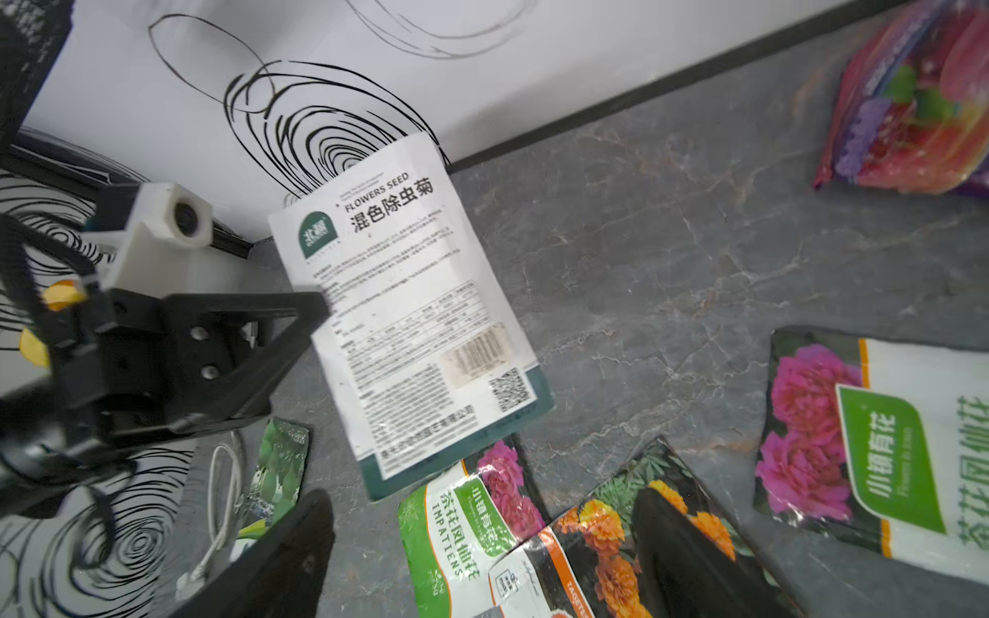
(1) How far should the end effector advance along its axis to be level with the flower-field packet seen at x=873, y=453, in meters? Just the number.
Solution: 0.071
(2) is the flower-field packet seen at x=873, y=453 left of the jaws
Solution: Nope
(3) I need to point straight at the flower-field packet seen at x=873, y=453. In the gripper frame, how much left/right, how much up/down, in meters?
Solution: right by 0.207 and down by 0.059
